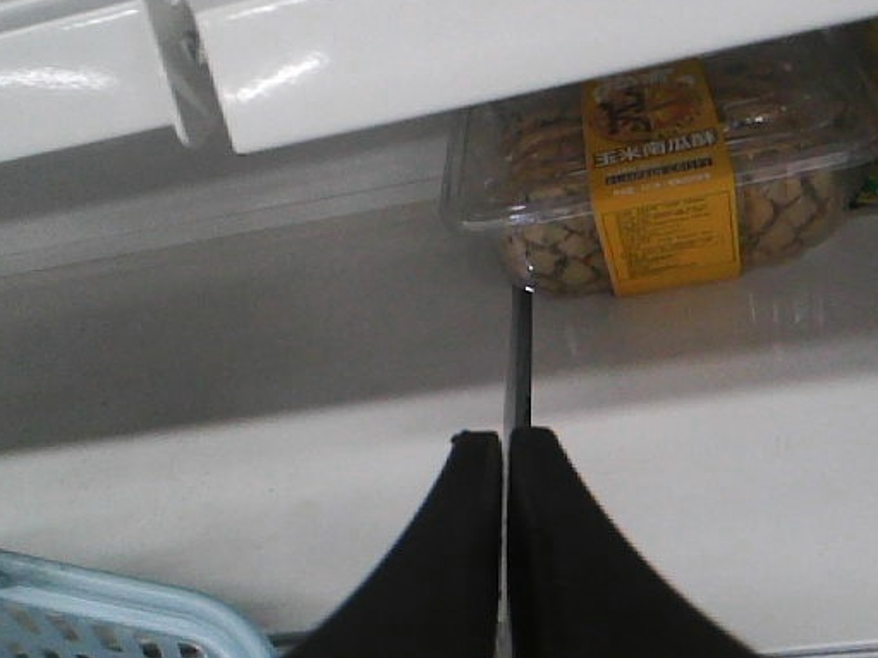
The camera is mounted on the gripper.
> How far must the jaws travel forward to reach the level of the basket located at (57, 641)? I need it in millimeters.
179 mm
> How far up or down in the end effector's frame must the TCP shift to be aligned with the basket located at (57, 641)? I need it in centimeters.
down 19.7 cm
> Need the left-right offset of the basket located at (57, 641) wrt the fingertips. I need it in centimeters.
left 18.4 cm
